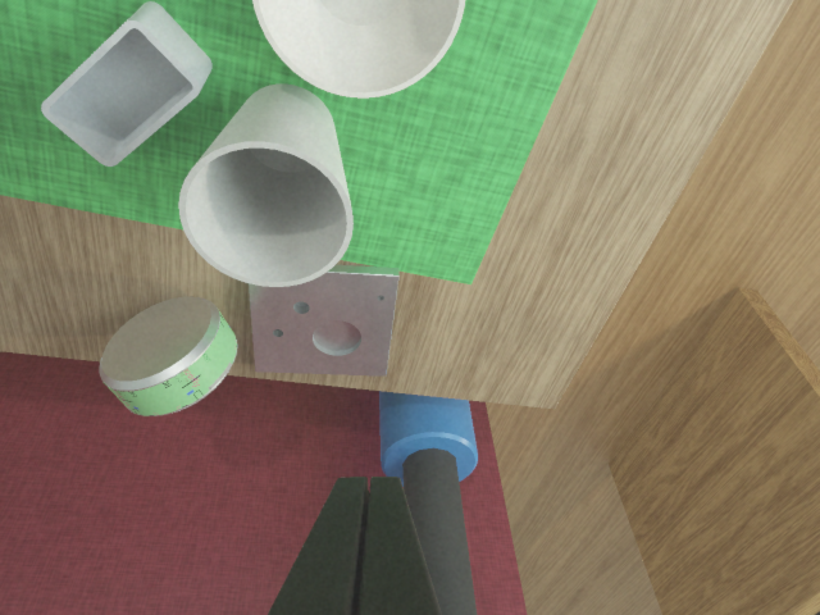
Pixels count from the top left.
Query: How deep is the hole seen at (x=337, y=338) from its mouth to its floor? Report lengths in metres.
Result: 0.005 m
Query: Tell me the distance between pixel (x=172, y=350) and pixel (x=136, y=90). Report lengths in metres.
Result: 0.156 m
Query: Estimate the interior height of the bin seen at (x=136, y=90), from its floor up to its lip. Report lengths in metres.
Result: 0.029 m
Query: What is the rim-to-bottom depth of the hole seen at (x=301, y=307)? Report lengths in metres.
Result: 0.007 m
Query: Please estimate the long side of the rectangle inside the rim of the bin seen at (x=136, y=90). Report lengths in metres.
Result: 0.069 m
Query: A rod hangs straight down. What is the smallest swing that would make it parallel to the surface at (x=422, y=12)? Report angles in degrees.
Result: 44°
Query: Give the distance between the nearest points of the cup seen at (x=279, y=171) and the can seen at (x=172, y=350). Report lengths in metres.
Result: 0.094 m
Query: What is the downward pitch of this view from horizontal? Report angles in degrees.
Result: 49°
